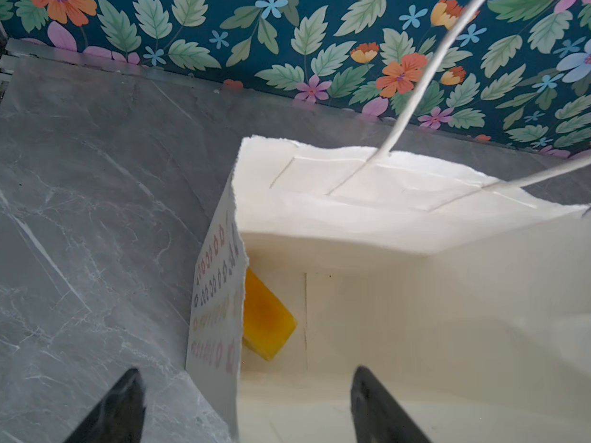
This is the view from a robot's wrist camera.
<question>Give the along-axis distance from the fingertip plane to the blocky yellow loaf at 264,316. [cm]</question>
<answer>16.9 centimeters</answer>
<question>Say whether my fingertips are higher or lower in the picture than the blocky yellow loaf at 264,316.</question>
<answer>lower</answer>
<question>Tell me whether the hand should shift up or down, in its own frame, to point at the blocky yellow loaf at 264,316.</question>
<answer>down</answer>
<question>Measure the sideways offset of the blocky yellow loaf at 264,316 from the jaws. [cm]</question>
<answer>right by 1.7 centimeters</answer>
